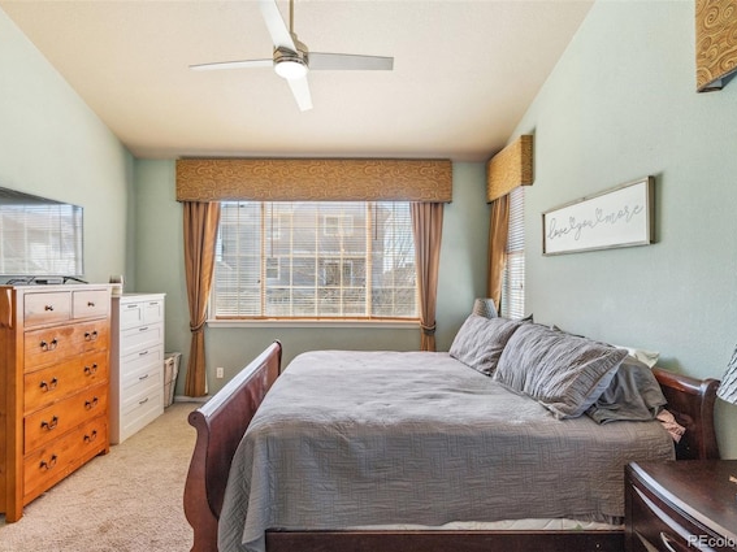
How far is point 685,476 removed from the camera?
4.35 feet

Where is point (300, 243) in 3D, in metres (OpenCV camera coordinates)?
(-0.75, -0.36, 4.28)

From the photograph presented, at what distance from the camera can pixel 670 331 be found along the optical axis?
186 centimetres

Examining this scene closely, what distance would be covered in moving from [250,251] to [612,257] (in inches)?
132

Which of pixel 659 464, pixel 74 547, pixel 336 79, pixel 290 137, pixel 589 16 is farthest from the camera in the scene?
pixel 290 137

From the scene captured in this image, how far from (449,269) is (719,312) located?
2712 millimetres

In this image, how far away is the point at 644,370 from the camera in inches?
70.5

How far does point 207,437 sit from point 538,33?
10.3 ft

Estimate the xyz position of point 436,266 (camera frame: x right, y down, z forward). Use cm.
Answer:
(71, -10, 417)

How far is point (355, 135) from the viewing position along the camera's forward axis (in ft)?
12.6

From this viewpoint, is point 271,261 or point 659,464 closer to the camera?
point 659,464

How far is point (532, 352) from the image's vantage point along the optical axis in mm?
2140

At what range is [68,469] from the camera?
2.47 metres

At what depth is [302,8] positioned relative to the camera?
2501mm

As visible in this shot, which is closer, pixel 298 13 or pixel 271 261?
pixel 298 13

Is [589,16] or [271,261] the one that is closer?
[589,16]

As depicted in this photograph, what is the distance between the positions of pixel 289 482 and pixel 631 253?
2040mm

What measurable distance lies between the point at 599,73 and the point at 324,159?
2.56 meters

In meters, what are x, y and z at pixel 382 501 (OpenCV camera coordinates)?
(0.05, 0.87, 1.50)

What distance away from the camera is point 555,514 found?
1.53m

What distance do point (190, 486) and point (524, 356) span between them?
68.2 inches

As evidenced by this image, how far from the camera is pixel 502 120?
11.8 ft

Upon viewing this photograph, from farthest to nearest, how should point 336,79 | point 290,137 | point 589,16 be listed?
point 290,137, point 336,79, point 589,16
